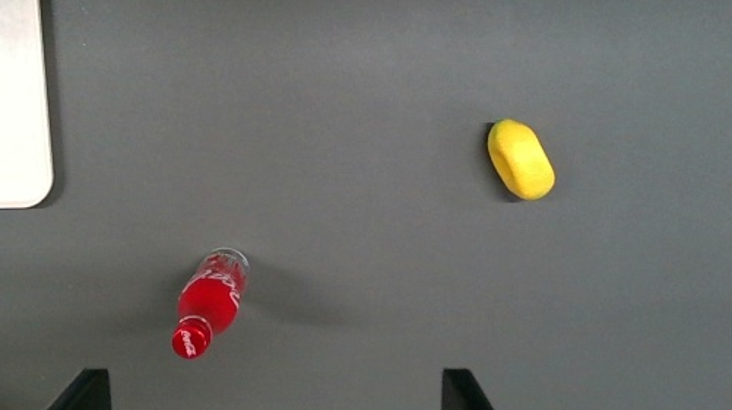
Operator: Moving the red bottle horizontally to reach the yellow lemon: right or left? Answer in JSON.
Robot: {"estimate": "right"}
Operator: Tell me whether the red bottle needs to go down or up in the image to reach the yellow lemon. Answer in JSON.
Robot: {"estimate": "up"}
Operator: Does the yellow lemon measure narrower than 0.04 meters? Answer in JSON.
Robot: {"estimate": false}
